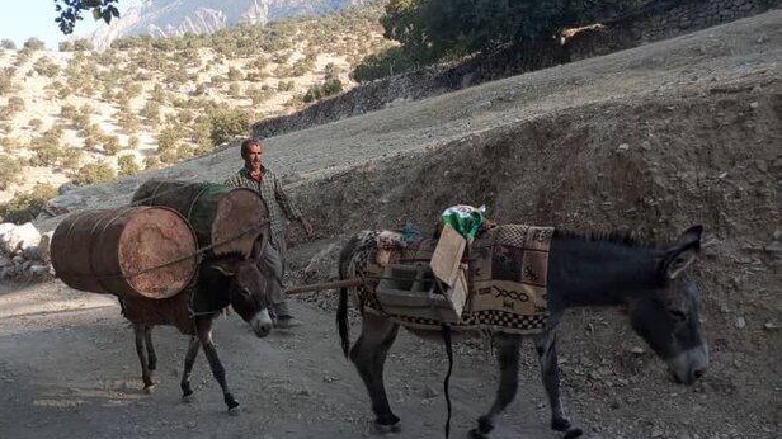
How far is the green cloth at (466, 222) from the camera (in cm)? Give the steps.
Edges: (439, 221), (486, 221)
Actual span ≈ 31.6 cm
Span in the image = 486 - 439 = 47 px
Focal length ≈ 590 px
Distance = focal length × actual span / span in the image = 590 × 31.6 / 47 = 396.7 cm
